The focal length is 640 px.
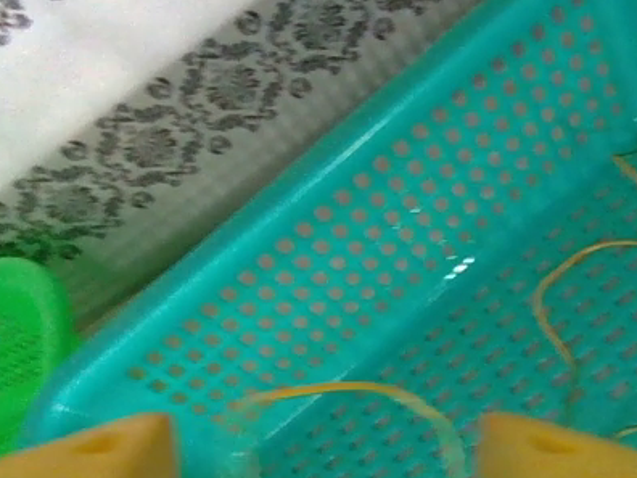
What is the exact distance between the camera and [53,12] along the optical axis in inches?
11.29

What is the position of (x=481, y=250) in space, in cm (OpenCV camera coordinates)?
(8.0, 0.5, 31.1)

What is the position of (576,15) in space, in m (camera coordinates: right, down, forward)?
(0.107, -0.093, 0.256)

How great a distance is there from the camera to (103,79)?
12.69 inches

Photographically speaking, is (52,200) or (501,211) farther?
(52,200)

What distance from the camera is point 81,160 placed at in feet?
1.165

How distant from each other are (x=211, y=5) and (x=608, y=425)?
264mm

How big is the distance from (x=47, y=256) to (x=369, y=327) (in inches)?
8.41

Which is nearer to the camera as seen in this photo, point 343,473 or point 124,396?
point 124,396

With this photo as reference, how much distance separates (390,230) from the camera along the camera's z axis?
285mm

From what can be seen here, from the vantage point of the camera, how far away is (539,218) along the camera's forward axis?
30.9 centimetres

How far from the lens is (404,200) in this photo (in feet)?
0.911

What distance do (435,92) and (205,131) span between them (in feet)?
0.544

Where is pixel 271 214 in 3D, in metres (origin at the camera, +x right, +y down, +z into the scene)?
(-0.019, -0.010, 0.255)

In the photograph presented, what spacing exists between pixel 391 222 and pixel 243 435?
13.1cm

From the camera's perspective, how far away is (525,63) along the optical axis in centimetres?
26.0

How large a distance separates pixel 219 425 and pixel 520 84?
0.691 feet

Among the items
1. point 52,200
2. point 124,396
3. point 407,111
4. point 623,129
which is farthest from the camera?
point 52,200

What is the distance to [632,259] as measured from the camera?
282mm

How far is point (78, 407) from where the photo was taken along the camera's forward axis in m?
0.266

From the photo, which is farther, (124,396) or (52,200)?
(52,200)

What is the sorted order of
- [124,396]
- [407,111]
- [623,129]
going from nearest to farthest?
[407,111], [124,396], [623,129]

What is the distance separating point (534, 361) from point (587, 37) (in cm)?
14.3
